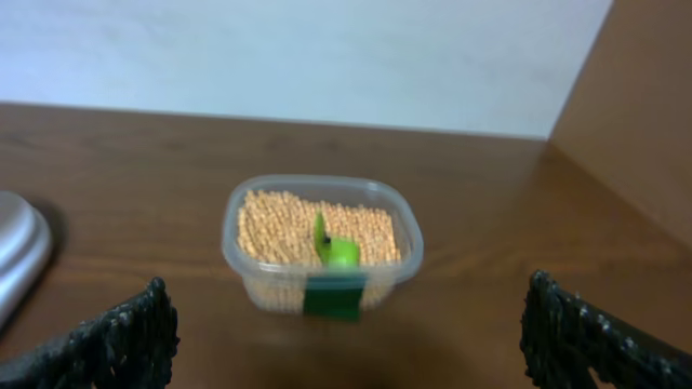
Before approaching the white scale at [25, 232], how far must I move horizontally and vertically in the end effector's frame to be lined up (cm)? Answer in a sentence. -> In the tool frame, pointing the fingers straight at the white scale at [25, 232] calls for a shift of 25.8 centimetres to the left and 7.5 centimetres down.
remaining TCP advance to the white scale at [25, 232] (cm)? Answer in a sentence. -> The axial distance from the jaws to the white scale at [25, 232] is 16.9 centimetres.
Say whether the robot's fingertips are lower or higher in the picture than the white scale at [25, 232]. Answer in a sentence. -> The robot's fingertips are lower in the picture.
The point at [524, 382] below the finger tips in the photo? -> Yes.
